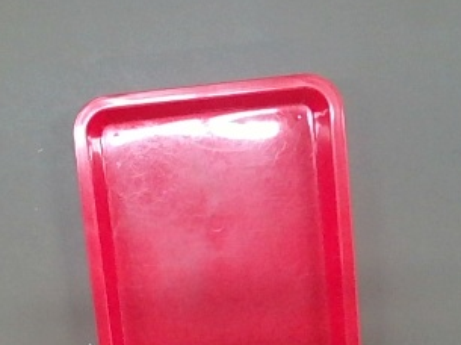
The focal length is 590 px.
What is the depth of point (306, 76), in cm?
56.4
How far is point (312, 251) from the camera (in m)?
0.61
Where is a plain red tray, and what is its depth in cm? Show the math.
Pixel: (216, 183)
Edges: (90, 262), (351, 235)
Size in pixels = sqrt((351 - 90)**2 + (262 - 235)**2) = 262 px
Actual size ~ 26.2 cm
Depth = focal length * actual size / size in pixels = 590 * 26.2 / 262 = 59.0 cm
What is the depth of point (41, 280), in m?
0.62
